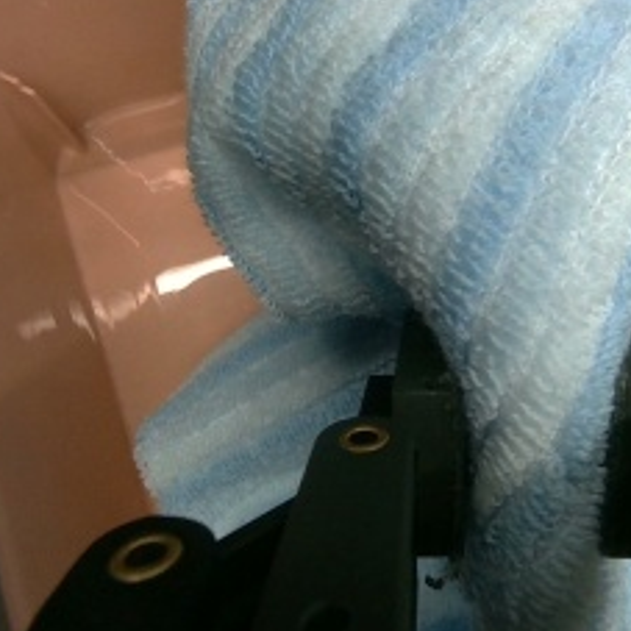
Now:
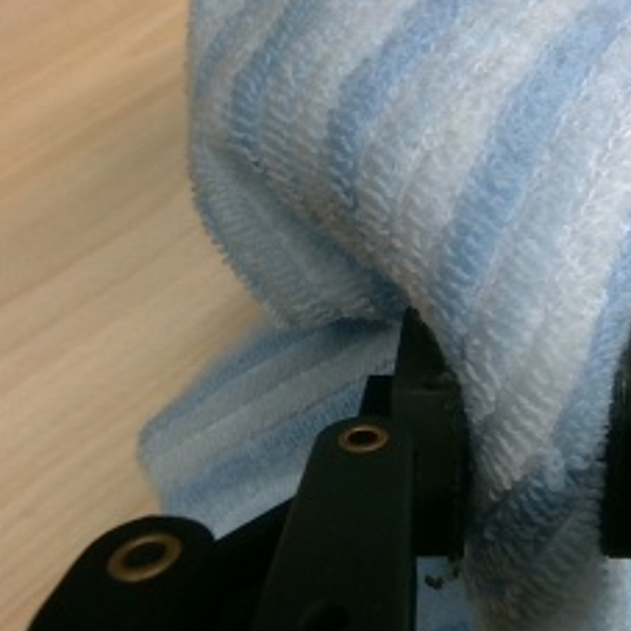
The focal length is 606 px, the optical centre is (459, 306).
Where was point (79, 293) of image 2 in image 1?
out of view
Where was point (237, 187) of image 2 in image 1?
moved
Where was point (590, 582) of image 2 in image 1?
moved
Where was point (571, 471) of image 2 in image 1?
moved
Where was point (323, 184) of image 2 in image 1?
moved
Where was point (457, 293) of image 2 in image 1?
moved
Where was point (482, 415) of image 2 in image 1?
moved
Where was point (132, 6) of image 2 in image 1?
out of view
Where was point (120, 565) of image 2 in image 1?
on the gripper
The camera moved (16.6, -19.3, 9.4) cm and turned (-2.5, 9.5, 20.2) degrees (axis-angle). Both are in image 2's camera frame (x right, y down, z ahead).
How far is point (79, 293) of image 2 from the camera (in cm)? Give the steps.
Match in image 1: out of view, so can't triangulate
Depth by eye ≈ 21.0 cm
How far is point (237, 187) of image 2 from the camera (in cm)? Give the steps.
Match in image 1: it moved, so can't triangulate
Depth by eye ≈ 10.1 cm
